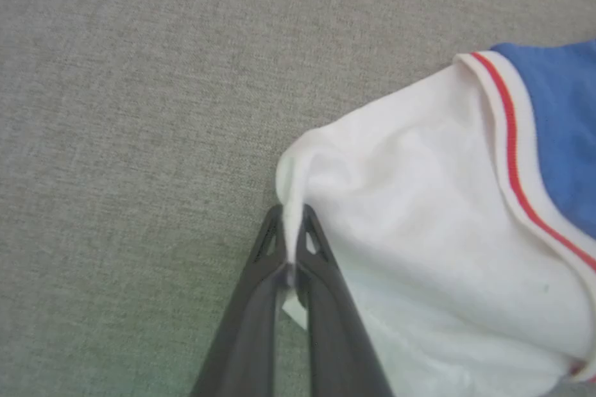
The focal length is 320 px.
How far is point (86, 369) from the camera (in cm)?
9.9
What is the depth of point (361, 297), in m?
0.114
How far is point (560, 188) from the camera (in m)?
0.125
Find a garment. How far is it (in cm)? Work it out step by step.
Location: (496, 186)
Endpoints: (461, 54), (557, 381)
Apparent span = sqrt((557 - 461)^2 + (381 - 54)^2) = 341 px
Real span: about 13.7 cm
Depth = focal length * real span / apparent span = 320 * 13.7 / 341 = 12.9 cm
